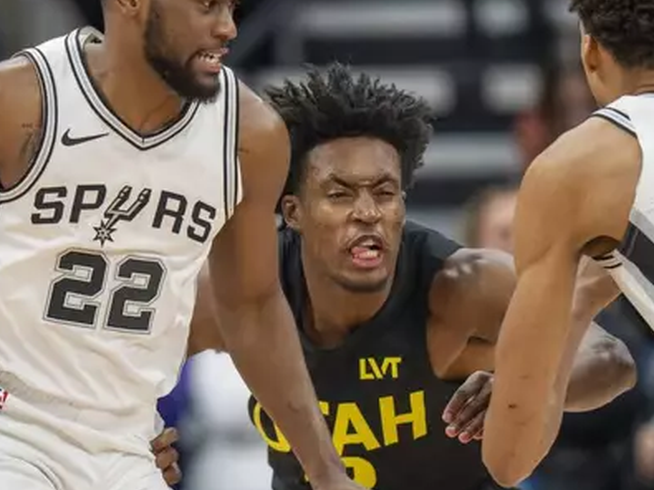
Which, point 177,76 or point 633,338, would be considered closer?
point 177,76

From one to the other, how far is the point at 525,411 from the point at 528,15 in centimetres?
1176

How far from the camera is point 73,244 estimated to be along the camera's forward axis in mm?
10139

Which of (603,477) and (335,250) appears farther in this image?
(603,477)

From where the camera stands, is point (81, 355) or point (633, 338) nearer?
point (81, 355)

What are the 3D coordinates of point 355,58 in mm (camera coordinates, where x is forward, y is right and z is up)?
(21876, 156, 1031)

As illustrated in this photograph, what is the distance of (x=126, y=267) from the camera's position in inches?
402

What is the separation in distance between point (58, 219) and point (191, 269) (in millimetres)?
471

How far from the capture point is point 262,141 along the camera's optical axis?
415 inches

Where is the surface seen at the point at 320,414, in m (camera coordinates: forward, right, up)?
(10.88, -0.02, -0.47)

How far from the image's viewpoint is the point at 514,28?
21890 mm

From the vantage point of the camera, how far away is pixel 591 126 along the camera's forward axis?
9.17 metres

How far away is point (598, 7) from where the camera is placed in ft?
31.6

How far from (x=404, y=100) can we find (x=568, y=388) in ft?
4.17

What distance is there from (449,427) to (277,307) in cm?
82

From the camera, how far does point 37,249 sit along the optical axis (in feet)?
33.2

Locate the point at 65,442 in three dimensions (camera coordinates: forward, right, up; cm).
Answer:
(1018, -67, -51)

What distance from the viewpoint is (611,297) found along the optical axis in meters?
10.3

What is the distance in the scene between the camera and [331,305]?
11.6 metres

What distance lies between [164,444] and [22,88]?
4.17 feet

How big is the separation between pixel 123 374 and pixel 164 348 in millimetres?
217
